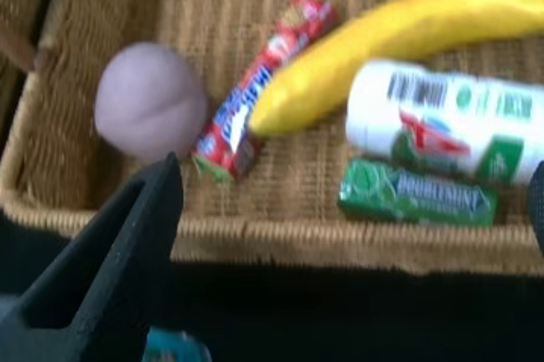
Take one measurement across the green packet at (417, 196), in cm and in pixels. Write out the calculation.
True size ~ 8.2 cm
Endpoints: (342, 184), (496, 210)
Size in pixels = sqrt((496 - 342)**2 + (210 - 184)**2) = 156 px
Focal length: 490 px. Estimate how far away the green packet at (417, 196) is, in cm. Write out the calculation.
Distance = focal length * true size / size in pixels = 490 * 8.2 / 156 = 25.8 cm
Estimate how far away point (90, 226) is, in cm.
9.8
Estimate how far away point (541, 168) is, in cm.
12.5
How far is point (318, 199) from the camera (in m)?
0.292
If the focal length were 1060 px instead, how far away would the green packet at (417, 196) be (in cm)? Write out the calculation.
Distance = focal length * true size / size in pixels = 1060 * 8.2 / 156 = 55.7 cm
